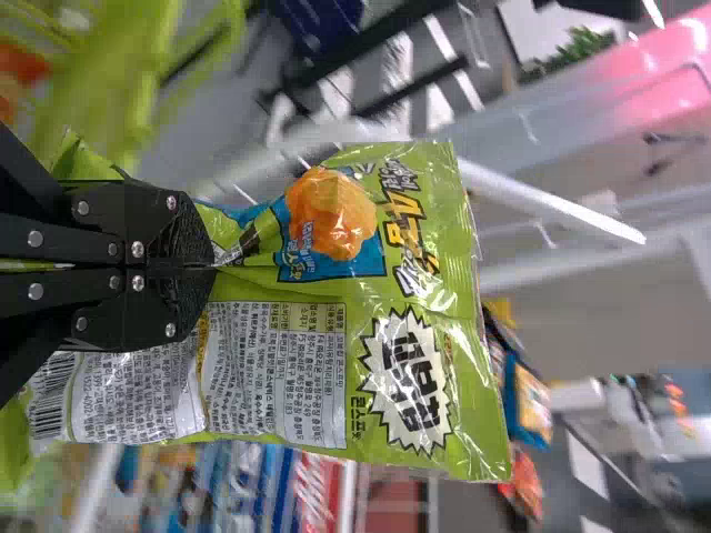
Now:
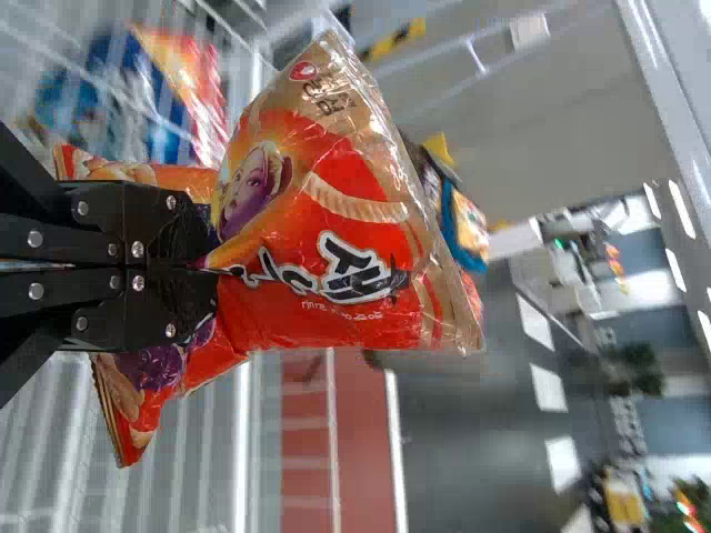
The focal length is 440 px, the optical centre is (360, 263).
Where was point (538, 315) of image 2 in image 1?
[589, 456]
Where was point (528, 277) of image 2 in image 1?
[578, 411]
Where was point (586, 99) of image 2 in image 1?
[658, 286]
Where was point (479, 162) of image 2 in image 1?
[541, 327]
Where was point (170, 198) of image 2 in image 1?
on the gripper
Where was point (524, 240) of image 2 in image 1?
[583, 397]
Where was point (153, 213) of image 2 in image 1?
on the gripper
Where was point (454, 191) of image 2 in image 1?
[518, 365]
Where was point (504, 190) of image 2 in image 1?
[566, 352]
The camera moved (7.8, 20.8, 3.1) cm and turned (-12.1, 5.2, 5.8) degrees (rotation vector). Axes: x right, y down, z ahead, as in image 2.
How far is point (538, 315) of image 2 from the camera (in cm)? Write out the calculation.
Match in image 1: (589, 456)
Lens distortion: small
Corrected for the turn = (589, 456) rotated by (12.1, -5.2, -5.8) degrees = (541, 329)
Shift in y = 329 - 315 = 14 px
Pixels from centre = 329 - 263 = 66 px
Depth = (focal length * move down - pixels from centre * move ahead) / shift = (440 * 20.8 - 66 * 3.1) / 14 = (9152 - 204.6) / 14 = 8947.4 / 14 = 639.1 cm
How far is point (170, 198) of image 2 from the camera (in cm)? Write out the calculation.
Match in image 1: it moves with the camera, so can't triangulate
Depth ~ 14.9 cm
